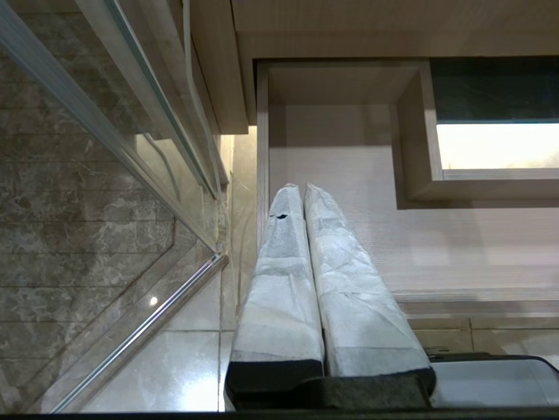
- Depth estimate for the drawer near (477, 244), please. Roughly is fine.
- 66 cm
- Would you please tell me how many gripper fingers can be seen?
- There are two gripper fingers in view.
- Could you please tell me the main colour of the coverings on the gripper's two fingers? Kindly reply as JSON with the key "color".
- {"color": "white"}
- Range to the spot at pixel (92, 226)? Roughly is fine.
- 88 cm
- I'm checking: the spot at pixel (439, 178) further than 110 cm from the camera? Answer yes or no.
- no
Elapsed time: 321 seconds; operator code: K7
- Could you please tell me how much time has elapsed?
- The elapsed time is 321 seconds.
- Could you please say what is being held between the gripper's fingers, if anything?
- The gripper isn't holding anything between its fingers.
